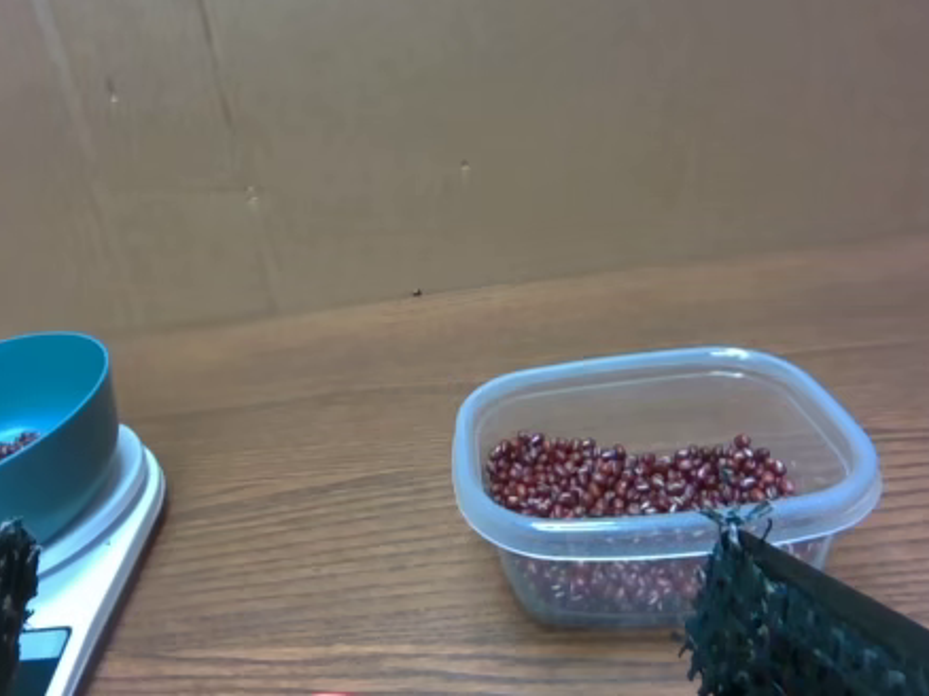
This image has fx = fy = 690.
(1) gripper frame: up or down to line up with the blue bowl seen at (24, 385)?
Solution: down
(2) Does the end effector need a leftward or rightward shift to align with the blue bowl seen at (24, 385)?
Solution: left
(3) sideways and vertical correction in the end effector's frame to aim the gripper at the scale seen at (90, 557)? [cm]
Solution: left by 14.9 and down by 19.4
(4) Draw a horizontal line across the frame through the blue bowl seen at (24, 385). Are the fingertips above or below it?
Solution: below
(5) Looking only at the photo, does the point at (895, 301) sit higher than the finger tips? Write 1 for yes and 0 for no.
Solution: 1
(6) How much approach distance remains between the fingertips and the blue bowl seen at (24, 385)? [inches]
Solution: 12.0
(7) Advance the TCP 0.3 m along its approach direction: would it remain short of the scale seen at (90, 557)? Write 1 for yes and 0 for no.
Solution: 0
